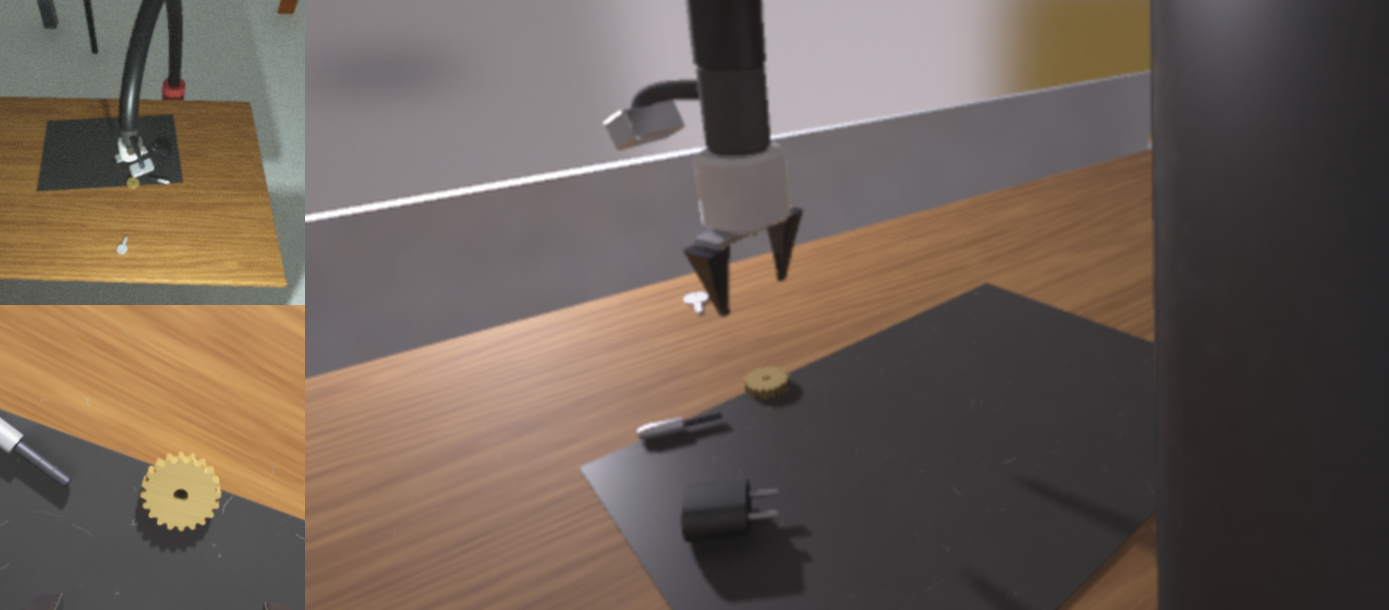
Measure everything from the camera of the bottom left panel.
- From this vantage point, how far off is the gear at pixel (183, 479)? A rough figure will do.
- 21 cm
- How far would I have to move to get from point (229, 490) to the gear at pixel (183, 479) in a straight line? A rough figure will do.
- 3 cm
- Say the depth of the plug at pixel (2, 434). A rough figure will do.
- 21 cm
